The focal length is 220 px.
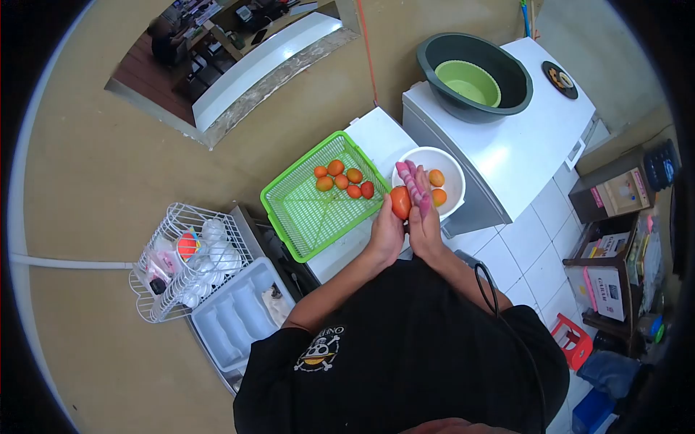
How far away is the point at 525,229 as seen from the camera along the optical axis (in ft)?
3.931

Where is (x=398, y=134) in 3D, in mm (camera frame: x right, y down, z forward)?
(170, -293, 669)

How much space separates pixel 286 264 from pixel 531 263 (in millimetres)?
1624

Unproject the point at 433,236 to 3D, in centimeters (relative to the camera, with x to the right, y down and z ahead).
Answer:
(15.3, 2.1, 37.1)

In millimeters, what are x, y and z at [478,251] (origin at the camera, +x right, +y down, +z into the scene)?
(859, 176, 1265)

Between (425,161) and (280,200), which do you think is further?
(280,200)

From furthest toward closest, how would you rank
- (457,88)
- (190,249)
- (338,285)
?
1. (457,88)
2. (190,249)
3. (338,285)

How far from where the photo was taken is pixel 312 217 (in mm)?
717

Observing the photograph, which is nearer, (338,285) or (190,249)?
(338,285)

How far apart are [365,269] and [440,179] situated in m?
0.398

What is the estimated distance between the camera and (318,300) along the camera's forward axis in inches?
15.49

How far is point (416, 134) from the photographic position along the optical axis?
0.809 m

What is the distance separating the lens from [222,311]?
693 millimetres

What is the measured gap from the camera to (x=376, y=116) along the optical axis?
2.274ft

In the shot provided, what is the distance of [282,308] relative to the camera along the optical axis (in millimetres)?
633

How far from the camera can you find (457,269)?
1.237 ft

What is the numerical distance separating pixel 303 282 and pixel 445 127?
81.4 cm

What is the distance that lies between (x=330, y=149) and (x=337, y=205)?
0.611ft

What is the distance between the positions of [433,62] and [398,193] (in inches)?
21.90

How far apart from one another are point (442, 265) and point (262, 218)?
74.3 cm

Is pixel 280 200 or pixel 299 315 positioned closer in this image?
pixel 299 315

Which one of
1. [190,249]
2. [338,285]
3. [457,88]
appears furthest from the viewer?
[457,88]

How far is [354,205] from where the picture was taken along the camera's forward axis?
0.693 metres
